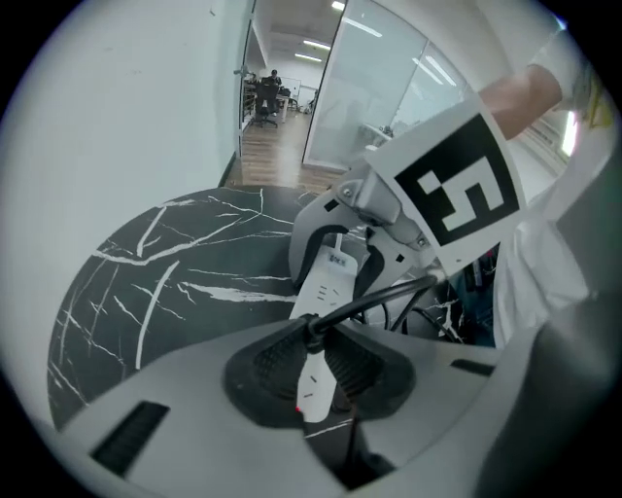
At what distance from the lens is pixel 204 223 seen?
0.209 meters

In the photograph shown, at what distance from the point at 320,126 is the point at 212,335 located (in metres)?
2.233

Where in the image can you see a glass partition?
(369,87)

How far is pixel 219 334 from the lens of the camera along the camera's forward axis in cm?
13.3

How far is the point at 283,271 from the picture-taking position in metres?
0.198

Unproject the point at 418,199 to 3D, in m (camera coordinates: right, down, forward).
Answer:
(0.056, -0.026, 0.064)

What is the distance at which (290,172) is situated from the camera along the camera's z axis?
1.722 m

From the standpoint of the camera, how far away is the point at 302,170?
182.6 cm

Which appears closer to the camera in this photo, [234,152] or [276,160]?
[234,152]

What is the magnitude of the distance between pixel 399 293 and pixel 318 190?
1.726 metres

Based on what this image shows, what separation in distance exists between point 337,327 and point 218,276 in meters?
0.159

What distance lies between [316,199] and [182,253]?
0.202 meters

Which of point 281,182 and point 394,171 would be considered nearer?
point 394,171

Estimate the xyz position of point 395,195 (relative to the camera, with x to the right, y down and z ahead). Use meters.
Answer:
(0.047, -0.031, 0.073)

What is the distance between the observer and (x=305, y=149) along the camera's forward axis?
69.23 inches

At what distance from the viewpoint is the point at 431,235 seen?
0.069m

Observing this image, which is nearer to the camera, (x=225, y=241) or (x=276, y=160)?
(x=225, y=241)

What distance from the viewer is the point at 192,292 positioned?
0.487ft
